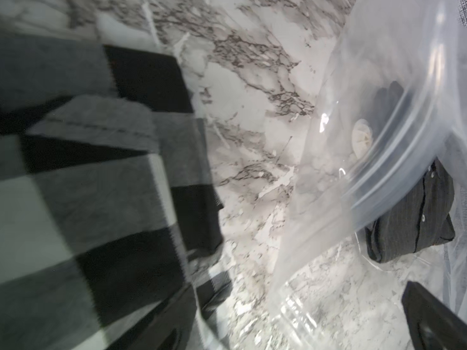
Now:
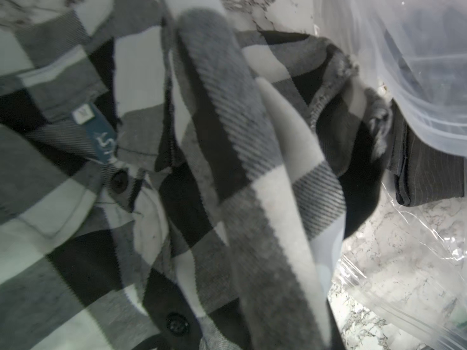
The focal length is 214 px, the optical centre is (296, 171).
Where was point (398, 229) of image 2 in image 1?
[373, 285]
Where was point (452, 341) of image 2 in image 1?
out of view
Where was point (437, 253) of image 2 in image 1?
[398, 304]
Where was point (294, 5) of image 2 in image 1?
[312, 71]
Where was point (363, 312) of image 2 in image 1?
out of view
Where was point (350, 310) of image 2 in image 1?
out of view
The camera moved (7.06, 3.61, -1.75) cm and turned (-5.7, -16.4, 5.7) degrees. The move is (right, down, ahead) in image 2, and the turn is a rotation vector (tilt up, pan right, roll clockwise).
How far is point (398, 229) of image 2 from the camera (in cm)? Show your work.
Same point in image 1: (373, 285)
Lens distortion: small, but non-square pixels can throw off triangulation
Depth ≈ 29.9 cm
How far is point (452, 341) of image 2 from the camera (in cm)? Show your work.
Same point in image 1: out of view, so can't triangulate
Depth ≈ 35.3 cm
